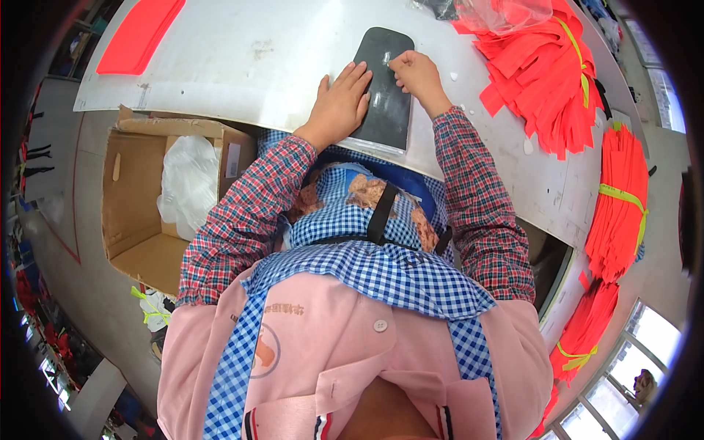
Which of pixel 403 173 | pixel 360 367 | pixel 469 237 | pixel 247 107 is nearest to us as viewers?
pixel 360 367

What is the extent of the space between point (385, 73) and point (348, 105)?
0.112m

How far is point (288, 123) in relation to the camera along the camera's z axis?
38.5 centimetres

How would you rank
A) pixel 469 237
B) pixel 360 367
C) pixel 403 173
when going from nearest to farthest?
1. pixel 360 367
2. pixel 469 237
3. pixel 403 173

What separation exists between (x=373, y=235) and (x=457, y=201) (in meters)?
0.133

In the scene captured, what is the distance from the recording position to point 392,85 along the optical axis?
1.148ft

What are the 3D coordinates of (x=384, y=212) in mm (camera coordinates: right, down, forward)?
(50, -17, 348)

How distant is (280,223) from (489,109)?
20.27 inches

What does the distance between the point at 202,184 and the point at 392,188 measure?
20.89 inches

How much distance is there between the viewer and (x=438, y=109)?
0.283m

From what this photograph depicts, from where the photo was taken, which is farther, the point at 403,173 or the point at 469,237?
the point at 403,173

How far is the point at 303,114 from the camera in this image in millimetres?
385

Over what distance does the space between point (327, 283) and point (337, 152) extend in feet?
1.340

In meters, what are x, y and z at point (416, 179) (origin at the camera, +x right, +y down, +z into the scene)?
(0.141, -0.097, 0.483)

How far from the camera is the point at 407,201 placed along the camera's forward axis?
44.5cm

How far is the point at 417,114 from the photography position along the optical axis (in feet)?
1.313

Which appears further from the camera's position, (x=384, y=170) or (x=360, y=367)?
(x=384, y=170)

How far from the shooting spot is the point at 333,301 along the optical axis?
177mm

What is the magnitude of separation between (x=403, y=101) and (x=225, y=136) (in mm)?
312

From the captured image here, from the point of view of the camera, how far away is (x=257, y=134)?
1.469 feet

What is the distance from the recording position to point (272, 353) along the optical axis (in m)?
0.131

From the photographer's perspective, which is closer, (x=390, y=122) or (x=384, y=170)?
(x=390, y=122)

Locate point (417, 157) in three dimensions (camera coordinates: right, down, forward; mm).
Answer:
(128, -130, 422)
